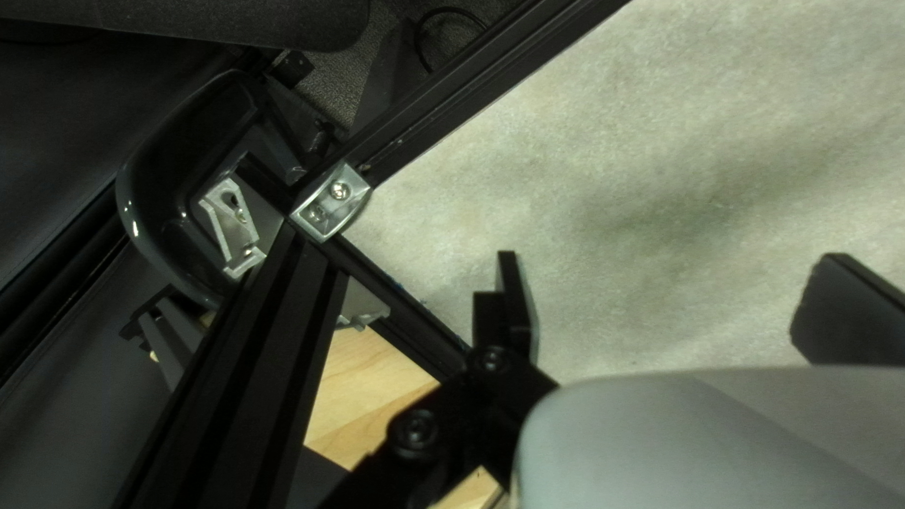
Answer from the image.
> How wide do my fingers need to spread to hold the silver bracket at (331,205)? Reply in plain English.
Somewhere near 2.2 cm.
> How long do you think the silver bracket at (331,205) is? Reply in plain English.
Best guess, 3.4 cm.
